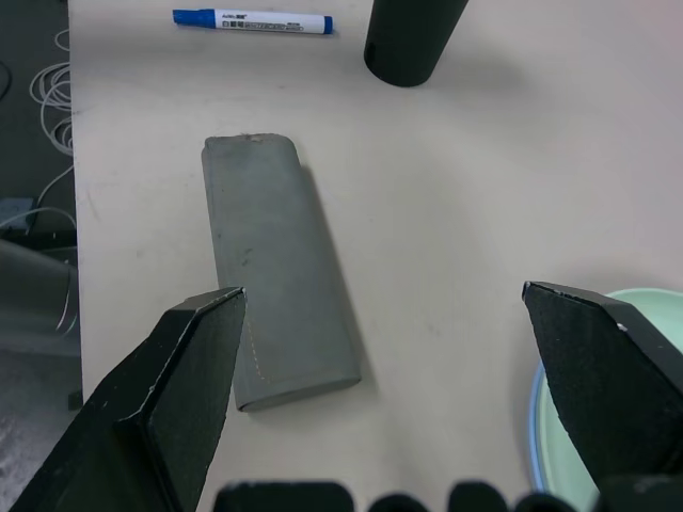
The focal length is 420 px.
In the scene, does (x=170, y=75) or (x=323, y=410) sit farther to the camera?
(x=170, y=75)

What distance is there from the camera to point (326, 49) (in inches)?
13.54

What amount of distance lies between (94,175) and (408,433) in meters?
0.230

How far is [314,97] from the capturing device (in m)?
0.317

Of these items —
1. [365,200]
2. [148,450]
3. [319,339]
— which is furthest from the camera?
[365,200]

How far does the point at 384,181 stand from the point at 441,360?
124 millimetres

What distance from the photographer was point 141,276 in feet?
0.743

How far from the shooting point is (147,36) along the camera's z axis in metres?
0.318

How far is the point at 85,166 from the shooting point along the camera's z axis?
9.80 inches

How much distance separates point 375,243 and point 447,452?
123 mm

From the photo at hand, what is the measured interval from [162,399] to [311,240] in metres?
0.167

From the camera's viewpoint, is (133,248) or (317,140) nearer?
(133,248)

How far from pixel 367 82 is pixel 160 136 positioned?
0.535ft

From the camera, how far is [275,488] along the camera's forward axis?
5.2 centimetres

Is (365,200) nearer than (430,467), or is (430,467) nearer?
(430,467)

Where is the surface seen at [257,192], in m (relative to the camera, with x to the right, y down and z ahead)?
(-0.044, -0.036, 0.233)

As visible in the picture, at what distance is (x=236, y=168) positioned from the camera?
0.779 feet

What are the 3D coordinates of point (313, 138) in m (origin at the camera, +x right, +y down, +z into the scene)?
(-0.017, -0.084, 0.296)

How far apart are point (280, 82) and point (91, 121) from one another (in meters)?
0.134

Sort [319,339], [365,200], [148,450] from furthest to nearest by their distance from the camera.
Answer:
1. [365,200]
2. [319,339]
3. [148,450]

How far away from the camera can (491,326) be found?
24.9 centimetres

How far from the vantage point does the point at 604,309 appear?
0.074 metres

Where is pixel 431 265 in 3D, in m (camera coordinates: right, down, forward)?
(0.059, 0.005, 0.263)
